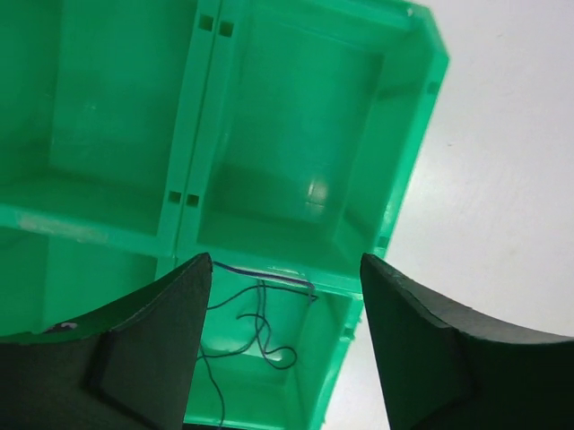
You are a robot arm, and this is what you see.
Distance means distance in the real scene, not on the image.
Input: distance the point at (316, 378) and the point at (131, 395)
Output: I'd say 20.6 cm.
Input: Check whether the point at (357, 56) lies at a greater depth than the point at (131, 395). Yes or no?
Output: yes
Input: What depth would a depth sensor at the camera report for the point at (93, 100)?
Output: About 24.3 cm.
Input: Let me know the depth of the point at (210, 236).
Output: Approximately 21.6 cm.
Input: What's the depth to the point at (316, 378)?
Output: That's 25.8 cm.
